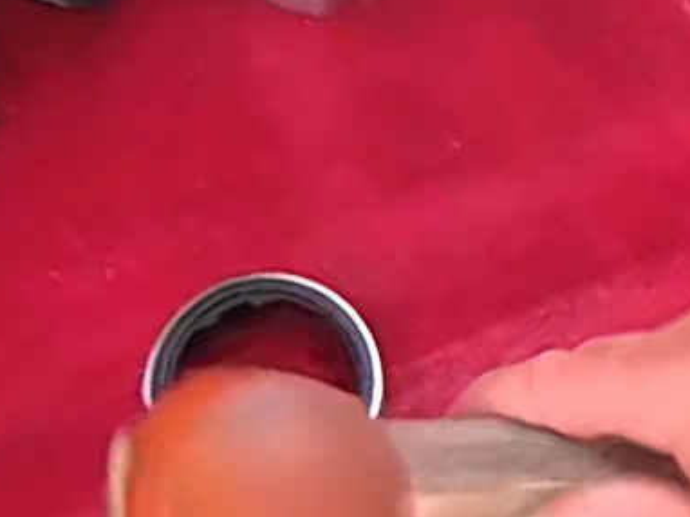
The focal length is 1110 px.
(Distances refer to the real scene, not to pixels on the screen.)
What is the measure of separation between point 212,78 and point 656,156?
0.530ft

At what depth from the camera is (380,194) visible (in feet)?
1.27

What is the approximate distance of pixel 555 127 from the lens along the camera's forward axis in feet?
1.29

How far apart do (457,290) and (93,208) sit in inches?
5.00

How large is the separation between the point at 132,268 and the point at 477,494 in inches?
6.08

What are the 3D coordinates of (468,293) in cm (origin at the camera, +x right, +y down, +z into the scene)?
(4.2, 1.2, 37.3)

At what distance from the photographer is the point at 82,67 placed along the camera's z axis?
40.9 cm

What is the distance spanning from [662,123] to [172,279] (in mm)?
179

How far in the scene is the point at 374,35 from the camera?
0.41 meters

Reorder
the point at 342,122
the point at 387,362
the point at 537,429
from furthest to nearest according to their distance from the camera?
the point at 342,122 → the point at 387,362 → the point at 537,429

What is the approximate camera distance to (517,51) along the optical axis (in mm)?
404

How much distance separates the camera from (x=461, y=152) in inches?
15.51

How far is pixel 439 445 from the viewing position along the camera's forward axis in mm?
274

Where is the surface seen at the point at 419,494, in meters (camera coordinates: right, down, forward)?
(0.018, 0.057, 0.269)

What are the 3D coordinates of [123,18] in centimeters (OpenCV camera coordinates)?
(-8.1, -8.8, 41.4)

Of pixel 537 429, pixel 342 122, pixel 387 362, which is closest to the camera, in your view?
pixel 537 429

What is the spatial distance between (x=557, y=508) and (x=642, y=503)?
20 mm

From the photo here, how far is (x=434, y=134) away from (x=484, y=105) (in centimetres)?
2.2

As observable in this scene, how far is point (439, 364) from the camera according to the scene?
361 mm

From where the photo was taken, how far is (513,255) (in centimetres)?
37.9

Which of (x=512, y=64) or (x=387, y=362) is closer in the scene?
(x=387, y=362)

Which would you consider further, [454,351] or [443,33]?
[443,33]

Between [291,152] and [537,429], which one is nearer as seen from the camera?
[537,429]
